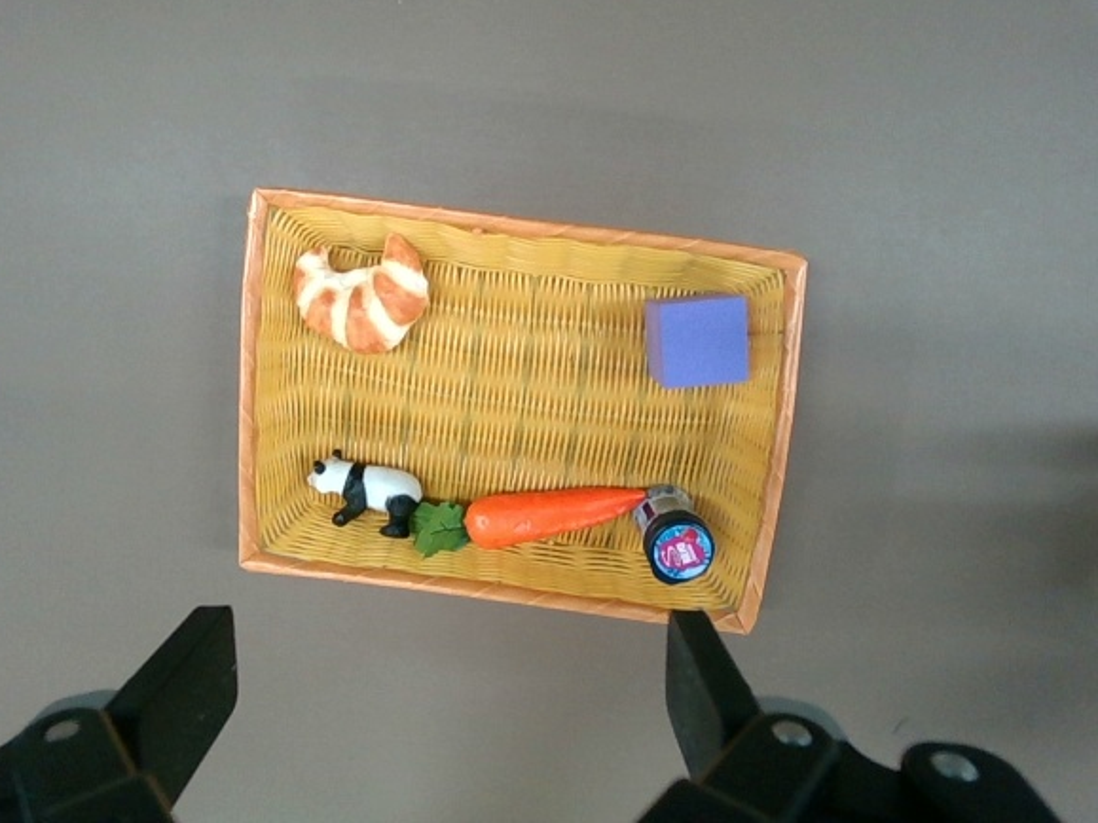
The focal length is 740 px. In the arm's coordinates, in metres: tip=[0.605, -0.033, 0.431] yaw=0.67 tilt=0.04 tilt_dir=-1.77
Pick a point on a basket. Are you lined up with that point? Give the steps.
Basket: pixel (518, 387)
Spot straight below the gripper: (502, 392)
Error right in the picture ~ 0.013 m
Error up in the picture ~ 0.004 m
Picture right, in the arm's axes = (cos(yaw), sin(yaw)) = (cos(0.67), sin(0.67)) = (0.784, 0.621)
Picture up, in the arm's axes = (-sin(yaw), cos(yaw)) = (-0.621, 0.784)
Move = error right * picture right + error up * picture up = 0.013 * (0.784, 0.621) + 0.004 * (-0.621, 0.784) = (0.008, 0.011) m
New position = tip + move = (0.605, -0.033) + (0.008, 0.011) = (0.613, -0.022) m
Distance to move = sqrt(0.008**2 + 0.011**2) = 0.014 m
Lined up (within 0.02 m)? 0.014 < 0.02, so yes
